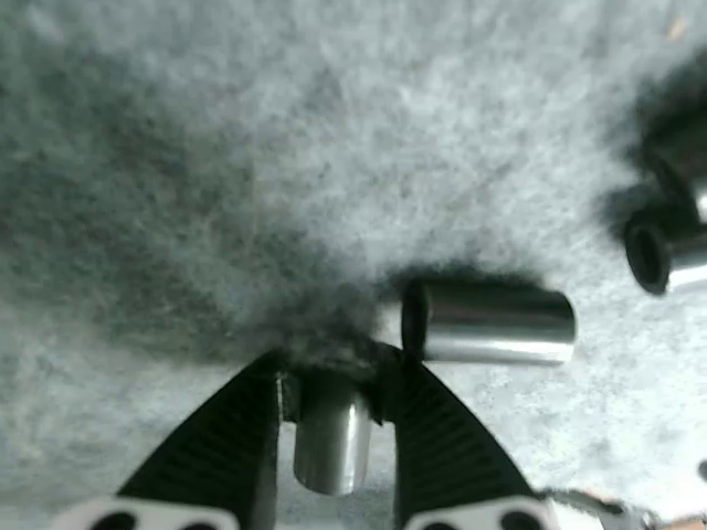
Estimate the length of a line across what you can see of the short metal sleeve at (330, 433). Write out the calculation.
Real size: about 1.7 cm
Opposite edges: (295, 430), (369, 438)
Size in pixels = sqrt((369 - 295)^2 + (438 - 430)^2) = 74 px
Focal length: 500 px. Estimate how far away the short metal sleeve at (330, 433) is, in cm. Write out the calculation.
Distance from the camera = focal length * real size / size in pixels = 500 * 1.7 / 74 = 11.5 cm
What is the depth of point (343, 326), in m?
0.113
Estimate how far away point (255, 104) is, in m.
0.078
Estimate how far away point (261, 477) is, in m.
0.086
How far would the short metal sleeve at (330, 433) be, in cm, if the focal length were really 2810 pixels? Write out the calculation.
Distance from the camera = focal length * real size / size in pixels = 2810 * 1.7 / 74 = 64.6 cm
